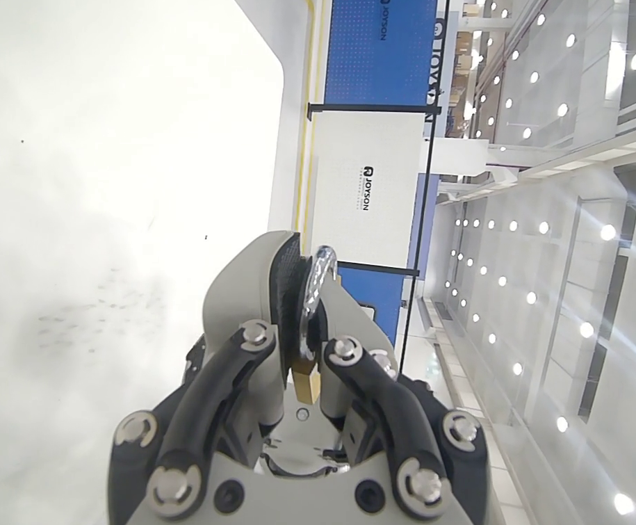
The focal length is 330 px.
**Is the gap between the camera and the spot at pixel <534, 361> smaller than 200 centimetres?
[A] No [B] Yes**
A

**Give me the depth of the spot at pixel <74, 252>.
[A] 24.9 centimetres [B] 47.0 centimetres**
A

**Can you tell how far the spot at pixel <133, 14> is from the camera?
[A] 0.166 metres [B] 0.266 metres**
B

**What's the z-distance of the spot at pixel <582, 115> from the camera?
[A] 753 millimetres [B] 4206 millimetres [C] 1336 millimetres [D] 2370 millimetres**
B

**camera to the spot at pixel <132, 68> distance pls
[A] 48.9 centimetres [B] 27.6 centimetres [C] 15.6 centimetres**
B

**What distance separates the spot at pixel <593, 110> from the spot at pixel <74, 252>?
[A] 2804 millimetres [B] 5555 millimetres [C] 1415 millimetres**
B

